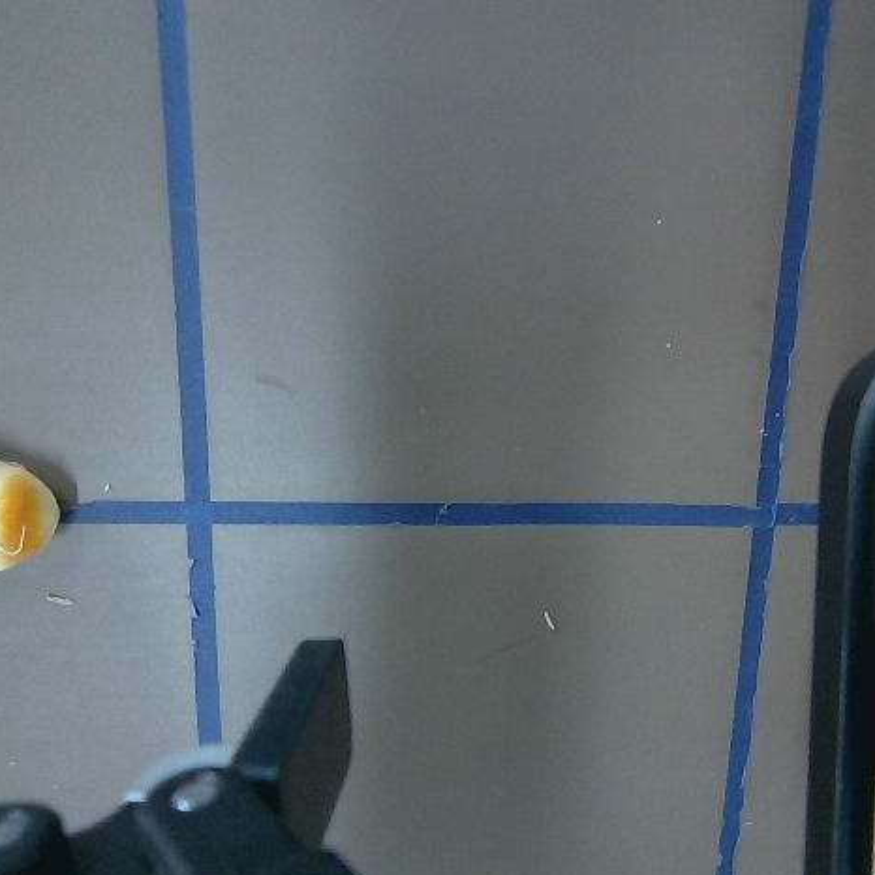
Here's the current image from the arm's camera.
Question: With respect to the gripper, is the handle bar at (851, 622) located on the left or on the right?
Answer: right

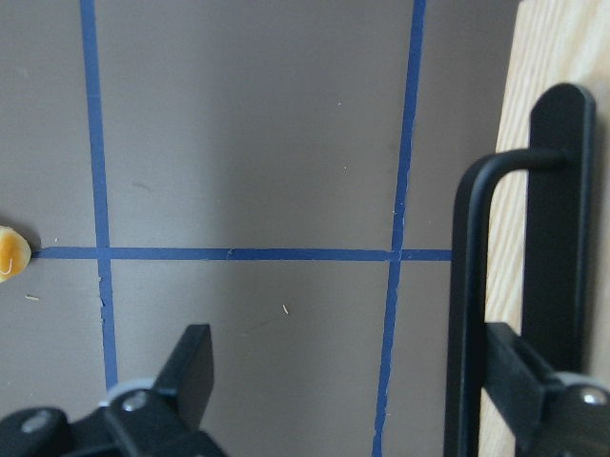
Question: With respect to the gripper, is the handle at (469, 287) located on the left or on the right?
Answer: right

